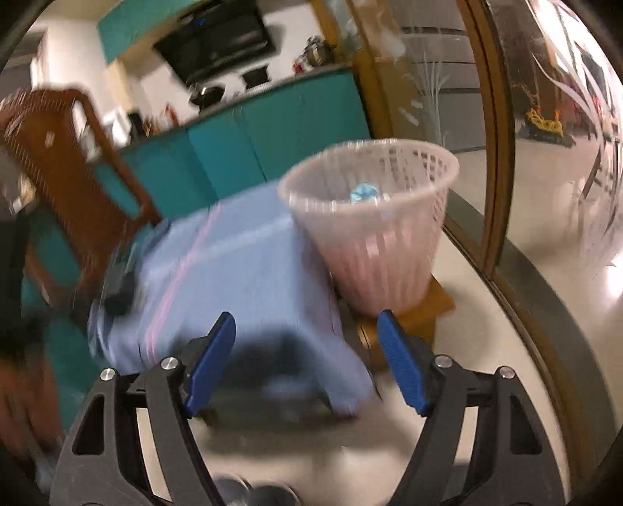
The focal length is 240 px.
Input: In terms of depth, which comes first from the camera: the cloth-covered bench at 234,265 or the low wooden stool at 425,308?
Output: The cloth-covered bench
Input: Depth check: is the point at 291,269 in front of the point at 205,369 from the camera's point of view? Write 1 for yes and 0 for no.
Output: 0
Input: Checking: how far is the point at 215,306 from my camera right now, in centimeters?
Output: 26.4 centimetres
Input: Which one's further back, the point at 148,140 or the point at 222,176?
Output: The point at 222,176
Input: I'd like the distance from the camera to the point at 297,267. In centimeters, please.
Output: 28.1 centimetres
